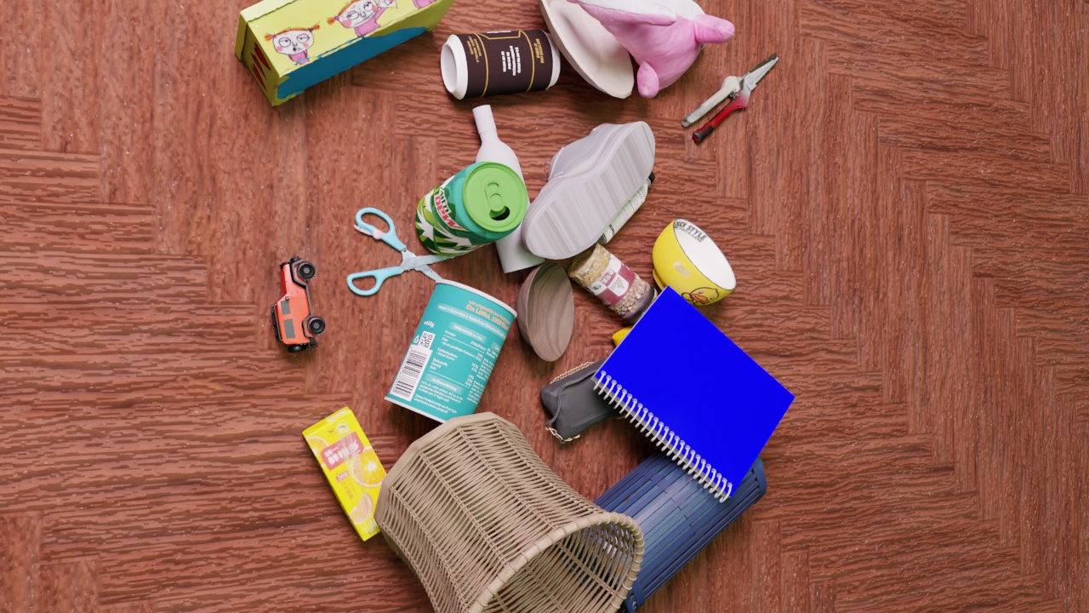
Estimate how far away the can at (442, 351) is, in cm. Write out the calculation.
Opposite edges: (480, 291), (425, 416)
True size ≈ 15.3 cm
Size in the image = √((480 − 425)² + (416 − 291)²) = 137 px
Focal length ≈ 780 px
Depth = focal length × true size / size in the image = 780 × 15.3 / 137 = 87.1 cm
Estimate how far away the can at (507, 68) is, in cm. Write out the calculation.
Opposite edges: (440, 67), (560, 59)
True size ≈ 14.2 cm
Size in the image = √((560 − 440)² + (67 − 59)²) = 120 px
Depth = focal length × true size / size in the image = 780 × 14.2 / 120 = 92.3 cm
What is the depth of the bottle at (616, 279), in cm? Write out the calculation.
Opposite edges: (576, 256), (646, 310)
True size ≈ 11.0 cm
Size in the image = √((646 − 576)² + (310 − 256)²) = 88 px
Depth = focal length × true size / size in the image = 780 × 11.0 / 88 = 97.5 cm
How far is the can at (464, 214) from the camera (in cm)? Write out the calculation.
Opposite edges: (420, 241), (524, 182)
True size ≈ 13.2 cm
Size in the image = √((524 − 420)² + (241 − 182)²) = 120 px
Depth = focal length × true size / size in the image = 780 × 13.2 / 120 = 85.8 cm
